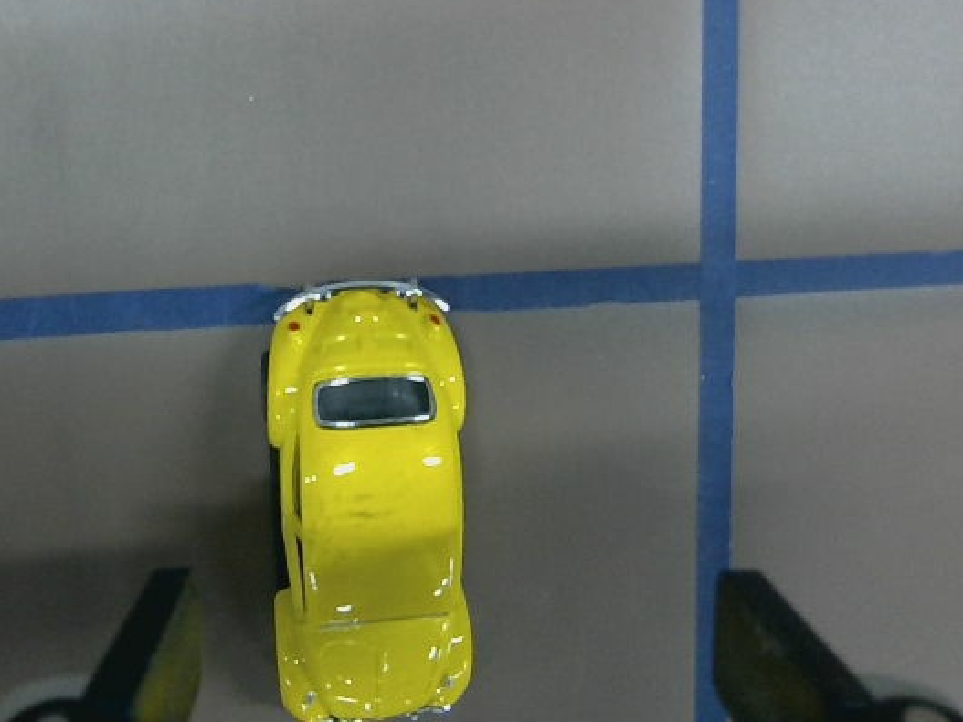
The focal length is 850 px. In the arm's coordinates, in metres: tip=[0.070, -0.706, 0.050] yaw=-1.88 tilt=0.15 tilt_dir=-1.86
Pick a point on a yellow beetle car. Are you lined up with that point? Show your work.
Yellow beetle car: pixel (364, 370)
Spot straight below the gripper: (435, 562)
Offset right in the image: about -0.012 m
Offset up in the image: about 0.039 m
Image right, in the arm's axes = (cos(yaw), sin(yaw)) = (cos(-1.88), sin(-1.88)) = (-0.304, -0.953)
Image up, in the arm's axes = (-sin(yaw), cos(yaw)) = (0.953, -0.304)
Move = offset right * image right + offset up * image up = -0.012 * (-0.304, -0.953) + 0.039 * (0.953, -0.304) = (0.041, 0.000) m
New position = tip + move = (0.070, -0.706) + (0.041, 0.000) = (0.111, -0.706) m
Length of the move = sqrt(0.041^2 + 0.000^2) = 0.041 m
Lined up (within 0.02 m)? 0.041 >= 0.02, so no
